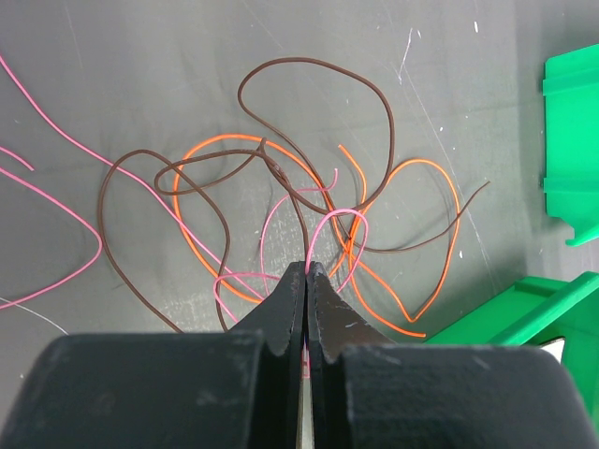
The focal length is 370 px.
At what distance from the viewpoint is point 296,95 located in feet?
0.759

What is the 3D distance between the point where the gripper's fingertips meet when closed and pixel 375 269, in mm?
135

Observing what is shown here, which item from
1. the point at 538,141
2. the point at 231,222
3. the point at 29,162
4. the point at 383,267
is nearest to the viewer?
the point at 29,162

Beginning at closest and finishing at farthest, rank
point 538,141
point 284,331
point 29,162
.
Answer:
point 284,331, point 29,162, point 538,141

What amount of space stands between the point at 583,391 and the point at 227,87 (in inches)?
16.20

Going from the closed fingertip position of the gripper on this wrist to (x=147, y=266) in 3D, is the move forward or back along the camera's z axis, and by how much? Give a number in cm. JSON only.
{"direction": "forward", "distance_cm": 5.4}

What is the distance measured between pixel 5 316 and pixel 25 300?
0.43 inches

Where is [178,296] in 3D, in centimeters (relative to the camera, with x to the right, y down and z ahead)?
(-7.3, 4.1, 21.2)

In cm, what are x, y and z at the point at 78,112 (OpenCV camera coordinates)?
(-11.4, -5.7, 18.2)

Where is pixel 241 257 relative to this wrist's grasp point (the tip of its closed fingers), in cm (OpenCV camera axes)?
(-4.0, 0.1, 7.7)

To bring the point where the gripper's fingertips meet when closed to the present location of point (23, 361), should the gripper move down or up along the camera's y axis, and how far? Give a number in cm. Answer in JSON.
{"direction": "down", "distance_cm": 5.0}

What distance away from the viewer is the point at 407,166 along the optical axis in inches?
10.86

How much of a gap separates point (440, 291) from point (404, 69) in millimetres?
178

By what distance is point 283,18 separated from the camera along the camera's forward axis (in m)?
0.223

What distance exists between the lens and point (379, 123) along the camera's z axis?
260 millimetres

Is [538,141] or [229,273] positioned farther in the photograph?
[538,141]

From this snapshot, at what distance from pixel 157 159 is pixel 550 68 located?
346 mm

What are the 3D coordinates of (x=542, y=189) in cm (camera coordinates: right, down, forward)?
(23.0, -3.4, 35.0)

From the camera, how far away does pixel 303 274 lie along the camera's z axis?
0.420ft

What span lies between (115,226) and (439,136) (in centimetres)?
23.7

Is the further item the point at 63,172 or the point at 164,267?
the point at 164,267

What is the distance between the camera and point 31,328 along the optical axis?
0.182 metres

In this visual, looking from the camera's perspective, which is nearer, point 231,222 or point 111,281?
point 111,281

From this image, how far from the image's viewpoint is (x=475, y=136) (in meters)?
0.304

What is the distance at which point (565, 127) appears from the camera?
1.069 feet

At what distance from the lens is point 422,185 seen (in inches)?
11.17

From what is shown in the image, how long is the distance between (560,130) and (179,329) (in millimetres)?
360
